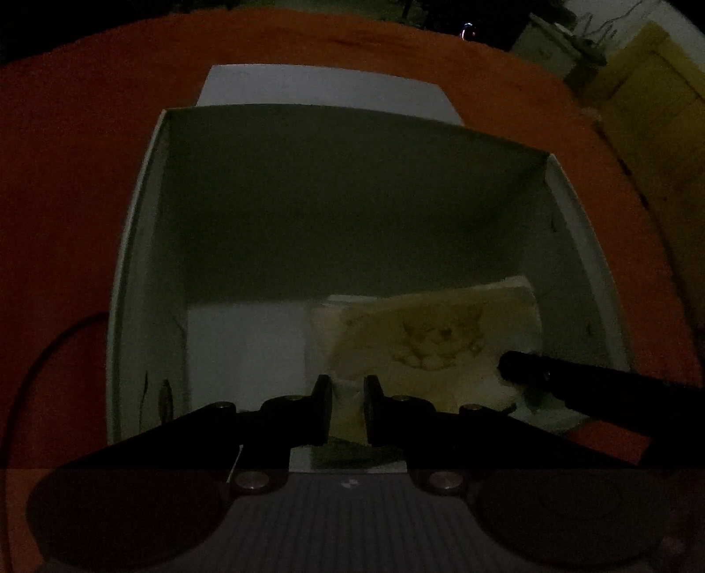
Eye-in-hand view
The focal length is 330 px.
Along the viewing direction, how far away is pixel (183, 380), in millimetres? 202mm
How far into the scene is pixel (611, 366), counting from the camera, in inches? 7.6in
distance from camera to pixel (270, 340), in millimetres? 233mm
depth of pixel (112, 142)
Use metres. 0.280m
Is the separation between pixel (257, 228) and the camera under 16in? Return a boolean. true
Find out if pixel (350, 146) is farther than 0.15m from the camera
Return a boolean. true
